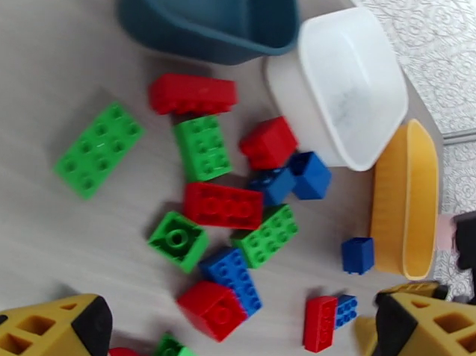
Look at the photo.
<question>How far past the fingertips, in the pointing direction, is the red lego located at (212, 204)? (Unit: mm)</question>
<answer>148 mm.</answer>
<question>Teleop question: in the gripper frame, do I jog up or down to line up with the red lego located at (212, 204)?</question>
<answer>Down.</answer>
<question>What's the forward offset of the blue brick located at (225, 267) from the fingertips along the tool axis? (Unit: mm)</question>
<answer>121 mm.</answer>
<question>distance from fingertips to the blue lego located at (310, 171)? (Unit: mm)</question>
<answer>230 mm.</answer>
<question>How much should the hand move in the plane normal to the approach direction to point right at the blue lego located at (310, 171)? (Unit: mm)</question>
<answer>74 mm right, 56 mm down.</answer>
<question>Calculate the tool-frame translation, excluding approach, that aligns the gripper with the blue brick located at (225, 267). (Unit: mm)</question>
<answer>8 mm left, 95 mm down.</answer>
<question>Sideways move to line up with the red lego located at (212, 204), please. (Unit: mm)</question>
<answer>18 mm left.</answer>
